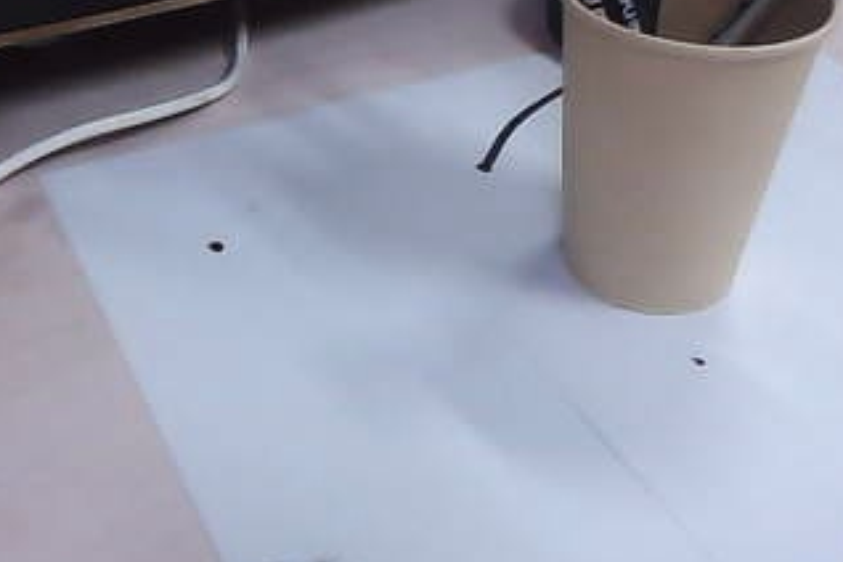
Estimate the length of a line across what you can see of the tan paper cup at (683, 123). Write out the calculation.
Actual size ≈ 6.2 cm
Endpoints: (564, 78), (775, 159)
Apparent size = √((775 - 564)² + (159 - 78)²) = 226 px
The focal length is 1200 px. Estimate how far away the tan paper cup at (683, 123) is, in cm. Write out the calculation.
Depth = focal length × actual size / apparent size = 1200 × 6.2 / 226 = 32.9 cm
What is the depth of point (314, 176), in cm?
40.2
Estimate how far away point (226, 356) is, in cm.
32.6
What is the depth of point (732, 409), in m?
0.32
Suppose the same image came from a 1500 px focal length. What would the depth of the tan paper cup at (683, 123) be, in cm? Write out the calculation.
Depth = focal length × actual size / apparent size = 1500 × 6.2 / 226 = 41.2 cm
